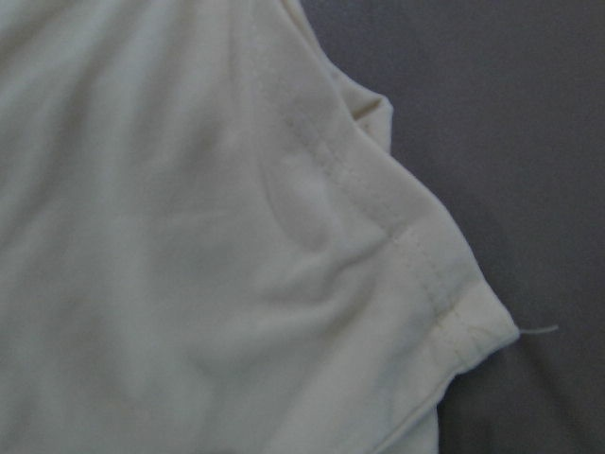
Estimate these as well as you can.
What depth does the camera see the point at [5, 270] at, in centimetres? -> 14.3 cm
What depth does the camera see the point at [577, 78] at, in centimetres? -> 14.6 cm
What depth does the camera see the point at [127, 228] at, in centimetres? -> 14.2 cm
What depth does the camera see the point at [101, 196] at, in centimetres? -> 14.2 cm
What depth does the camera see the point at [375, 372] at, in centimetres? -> 13.4 cm
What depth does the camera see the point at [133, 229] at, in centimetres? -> 14.2 cm
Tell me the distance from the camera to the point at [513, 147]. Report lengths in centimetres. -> 14.6 cm
